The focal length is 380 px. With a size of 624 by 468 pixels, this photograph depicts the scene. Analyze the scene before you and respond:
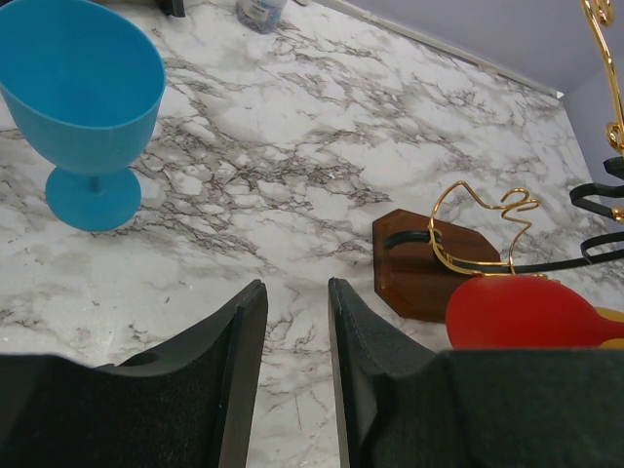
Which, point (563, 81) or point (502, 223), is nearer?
point (502, 223)

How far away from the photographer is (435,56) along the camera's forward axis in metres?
0.681

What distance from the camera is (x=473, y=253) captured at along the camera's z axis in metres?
0.516

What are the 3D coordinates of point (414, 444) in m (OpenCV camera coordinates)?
(0.011, 0.023, 0.042)

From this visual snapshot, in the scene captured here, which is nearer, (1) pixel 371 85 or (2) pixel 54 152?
(2) pixel 54 152

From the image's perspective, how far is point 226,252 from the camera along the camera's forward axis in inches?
14.81

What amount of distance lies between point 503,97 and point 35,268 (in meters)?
0.800

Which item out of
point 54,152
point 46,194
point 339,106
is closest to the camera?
point 54,152

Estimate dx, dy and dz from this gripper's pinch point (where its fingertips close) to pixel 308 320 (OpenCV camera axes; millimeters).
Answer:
(0, 64, 241)

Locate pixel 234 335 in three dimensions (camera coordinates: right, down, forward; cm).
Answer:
(-1.9, 2.3, 9.0)

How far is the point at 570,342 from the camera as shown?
0.235m

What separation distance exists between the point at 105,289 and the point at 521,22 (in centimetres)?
81.1

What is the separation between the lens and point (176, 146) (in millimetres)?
391

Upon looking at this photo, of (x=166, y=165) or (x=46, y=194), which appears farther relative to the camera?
(x=166, y=165)

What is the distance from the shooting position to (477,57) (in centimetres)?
75.4

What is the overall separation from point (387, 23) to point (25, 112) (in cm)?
61.2

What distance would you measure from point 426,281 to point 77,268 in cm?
36.2

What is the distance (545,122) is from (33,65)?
2.855ft

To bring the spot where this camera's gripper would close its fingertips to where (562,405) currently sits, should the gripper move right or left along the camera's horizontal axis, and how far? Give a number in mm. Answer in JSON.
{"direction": "right", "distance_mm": 27}

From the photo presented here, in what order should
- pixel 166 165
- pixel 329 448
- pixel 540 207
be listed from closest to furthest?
pixel 329 448 → pixel 166 165 → pixel 540 207

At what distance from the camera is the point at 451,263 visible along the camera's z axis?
1.498 feet

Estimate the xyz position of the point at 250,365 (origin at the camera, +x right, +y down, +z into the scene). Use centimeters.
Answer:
(-1.9, 3.6, 10.9)

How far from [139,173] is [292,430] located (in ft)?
0.918

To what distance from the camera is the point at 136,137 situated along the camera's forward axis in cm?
22.3

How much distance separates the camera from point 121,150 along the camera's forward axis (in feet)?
0.735

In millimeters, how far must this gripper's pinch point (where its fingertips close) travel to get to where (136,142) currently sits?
149

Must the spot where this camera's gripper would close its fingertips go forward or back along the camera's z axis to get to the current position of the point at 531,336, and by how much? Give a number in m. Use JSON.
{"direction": "forward", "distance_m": 0.097}
